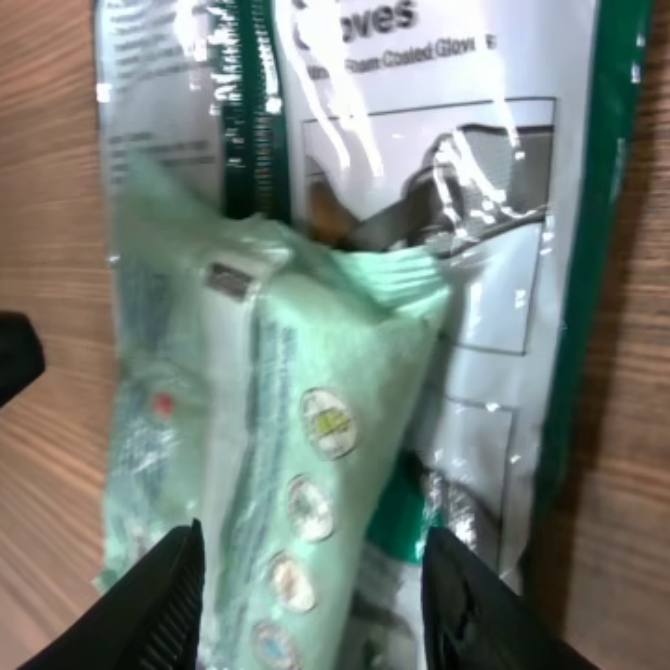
Query: Which direction, right or left, gets the package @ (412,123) over to the packet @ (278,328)?
Result: left
Query: in the photo, does the packet have to go down or up to get to the package?
Result: up
